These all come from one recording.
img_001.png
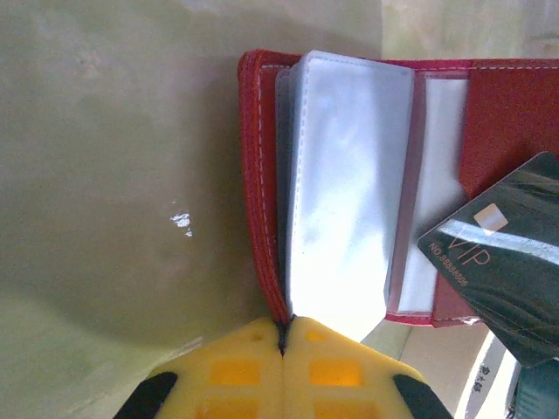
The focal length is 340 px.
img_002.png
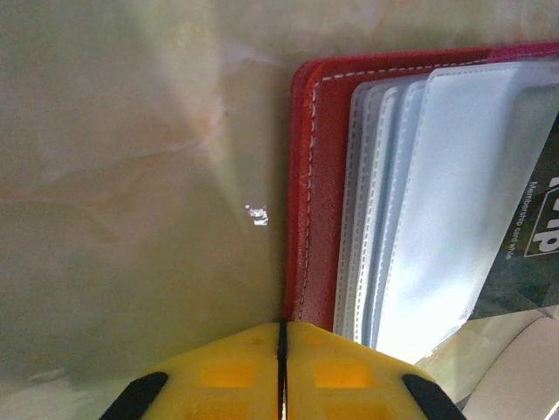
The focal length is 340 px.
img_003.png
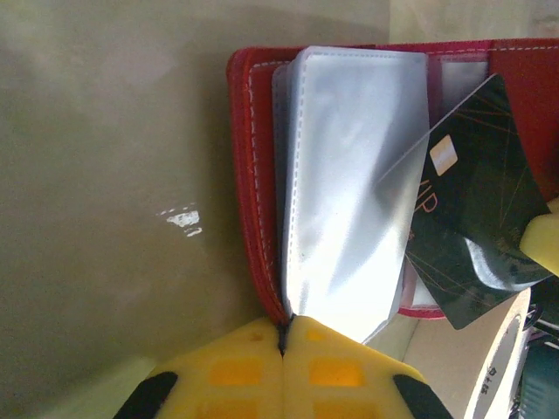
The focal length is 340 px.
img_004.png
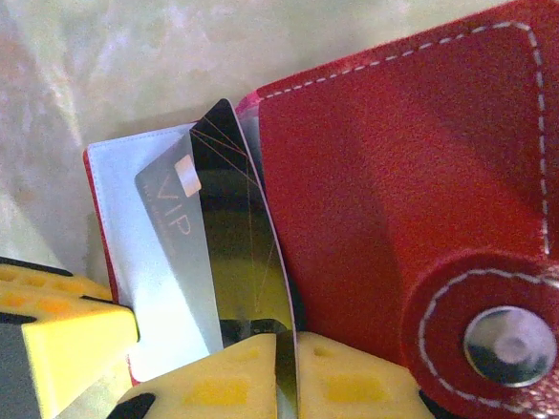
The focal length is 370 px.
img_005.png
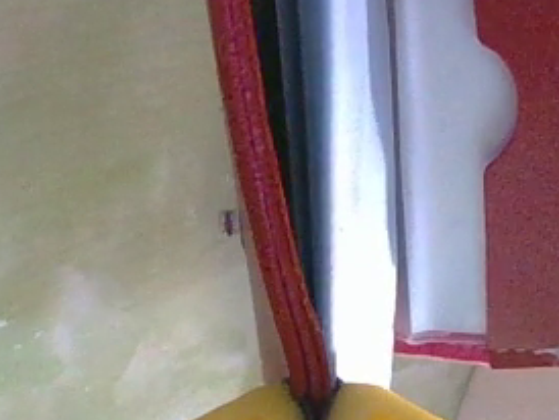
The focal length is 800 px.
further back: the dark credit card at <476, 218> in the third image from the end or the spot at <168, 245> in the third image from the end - The dark credit card at <476, 218> in the third image from the end.
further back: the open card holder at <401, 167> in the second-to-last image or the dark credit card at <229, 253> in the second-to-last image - The dark credit card.
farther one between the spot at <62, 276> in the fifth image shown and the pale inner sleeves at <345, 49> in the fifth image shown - The spot at <62, 276> in the fifth image shown.
